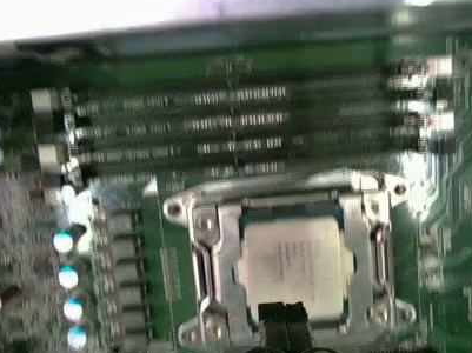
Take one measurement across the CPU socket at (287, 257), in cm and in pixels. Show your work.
Real size ≈ 8.2 cm
Edge pixels: (192, 263), (392, 252)
Size in the image = √((392 - 192)² + (263 - 252)²) = 200 px
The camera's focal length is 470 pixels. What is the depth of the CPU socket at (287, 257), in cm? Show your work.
Depth = focal length × real size / size in the image = 470 × 8.2 / 200 = 19.3 cm
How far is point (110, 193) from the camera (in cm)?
19.2
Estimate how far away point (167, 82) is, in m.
0.19
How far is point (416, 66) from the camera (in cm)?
18.1
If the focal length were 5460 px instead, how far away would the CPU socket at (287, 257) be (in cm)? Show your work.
Depth = focal length × real size / size in the image = 5460 × 8.2 / 200 = 223.9 cm
